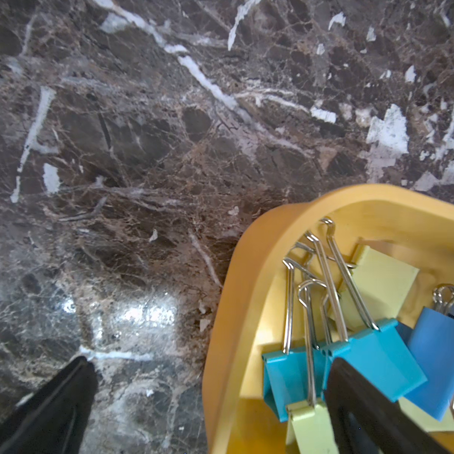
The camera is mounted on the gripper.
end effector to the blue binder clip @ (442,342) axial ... 3 cm
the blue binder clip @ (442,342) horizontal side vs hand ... Right
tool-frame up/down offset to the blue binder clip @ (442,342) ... 3 cm down
